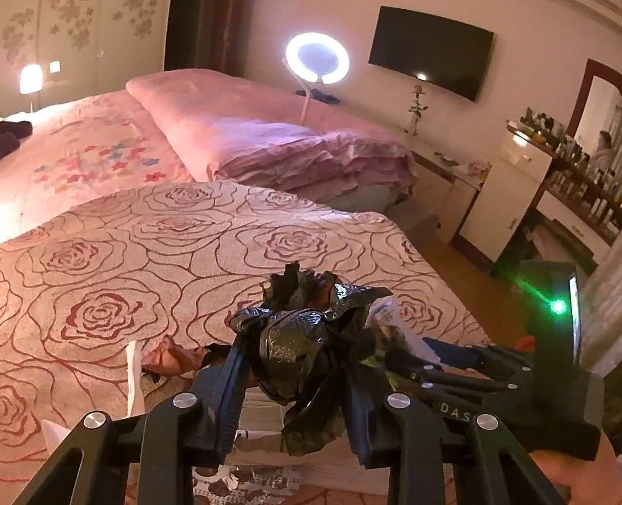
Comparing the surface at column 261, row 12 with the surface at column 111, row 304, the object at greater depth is the surface at column 261, row 12.
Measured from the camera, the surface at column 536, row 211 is 1356 millimetres away.
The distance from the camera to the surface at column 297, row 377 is 93 millimetres.
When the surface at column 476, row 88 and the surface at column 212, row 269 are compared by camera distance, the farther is the surface at column 476, row 88.
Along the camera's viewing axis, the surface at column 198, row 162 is 657 millimetres out.
